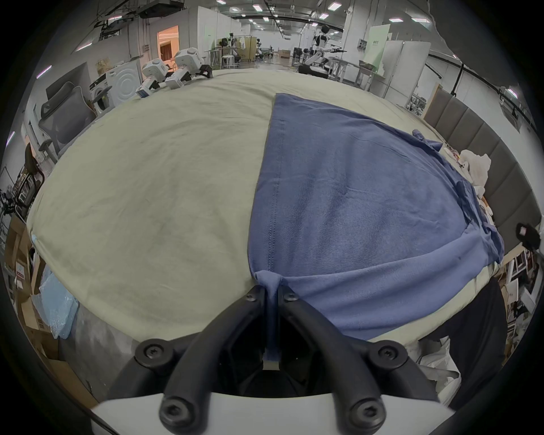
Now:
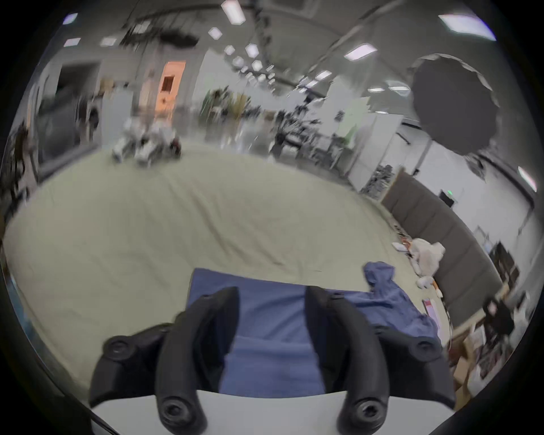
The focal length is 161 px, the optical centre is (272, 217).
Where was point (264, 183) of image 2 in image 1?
[309, 82]
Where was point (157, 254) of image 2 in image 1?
[219, 116]
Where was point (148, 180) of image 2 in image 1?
[189, 90]
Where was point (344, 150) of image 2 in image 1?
[374, 77]
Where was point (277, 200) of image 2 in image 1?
[328, 92]
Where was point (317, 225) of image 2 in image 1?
[373, 112]
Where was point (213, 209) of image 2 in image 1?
[268, 91]
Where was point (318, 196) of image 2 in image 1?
[364, 98]
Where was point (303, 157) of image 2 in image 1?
hidden
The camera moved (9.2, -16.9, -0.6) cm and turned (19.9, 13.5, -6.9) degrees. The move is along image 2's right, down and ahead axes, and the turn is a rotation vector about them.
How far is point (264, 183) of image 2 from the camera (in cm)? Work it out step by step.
Same point in image 1: (309, 82)
Lens distortion: too large to triangulate
Depth ≈ 63.0 cm
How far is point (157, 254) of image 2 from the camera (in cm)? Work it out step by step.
Same point in image 1: (219, 116)
Lens distortion: too large to triangulate
Depth ≈ 25.0 cm
